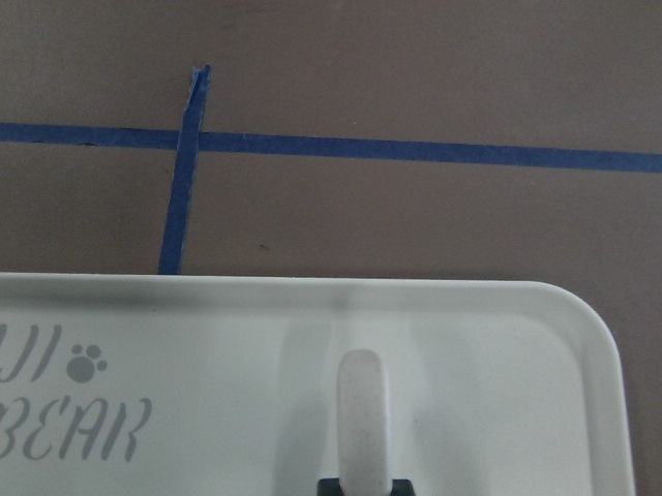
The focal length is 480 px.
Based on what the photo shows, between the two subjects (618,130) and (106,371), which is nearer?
(106,371)

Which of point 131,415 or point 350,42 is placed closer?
point 131,415

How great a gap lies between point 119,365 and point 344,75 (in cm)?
16.8

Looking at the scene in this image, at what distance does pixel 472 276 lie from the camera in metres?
0.21

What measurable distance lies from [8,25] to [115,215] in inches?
4.93

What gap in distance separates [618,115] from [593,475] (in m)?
0.17

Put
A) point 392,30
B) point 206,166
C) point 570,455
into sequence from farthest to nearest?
1. point 392,30
2. point 206,166
3. point 570,455

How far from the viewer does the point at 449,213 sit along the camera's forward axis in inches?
8.62

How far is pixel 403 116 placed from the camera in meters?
0.23

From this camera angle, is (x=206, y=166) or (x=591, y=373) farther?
(x=206, y=166)

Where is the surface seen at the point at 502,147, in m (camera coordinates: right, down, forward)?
(0.081, -0.049, 0.228)

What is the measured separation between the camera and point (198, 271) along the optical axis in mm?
211

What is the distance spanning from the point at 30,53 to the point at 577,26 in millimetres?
280

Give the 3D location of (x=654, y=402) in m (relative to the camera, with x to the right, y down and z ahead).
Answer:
(0.133, 0.062, 0.197)

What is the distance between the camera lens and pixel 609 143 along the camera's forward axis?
0.752ft

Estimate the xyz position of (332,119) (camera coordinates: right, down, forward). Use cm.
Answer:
(0.0, -6.3, 23.2)

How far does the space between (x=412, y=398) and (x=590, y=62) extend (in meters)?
0.19

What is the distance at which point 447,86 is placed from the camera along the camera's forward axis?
23.7 centimetres

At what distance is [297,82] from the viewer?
0.24 metres

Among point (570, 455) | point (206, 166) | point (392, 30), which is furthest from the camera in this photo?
point (392, 30)

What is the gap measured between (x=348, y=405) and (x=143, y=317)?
0.10m

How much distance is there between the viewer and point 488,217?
0.22m

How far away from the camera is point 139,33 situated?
0.24 m
